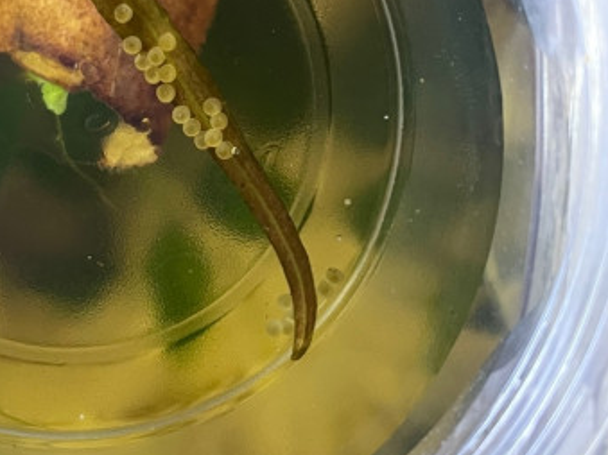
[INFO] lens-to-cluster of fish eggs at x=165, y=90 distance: 11.3 cm
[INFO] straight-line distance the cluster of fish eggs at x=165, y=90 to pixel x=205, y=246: 1.0 cm
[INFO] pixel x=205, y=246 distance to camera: 11.6 cm
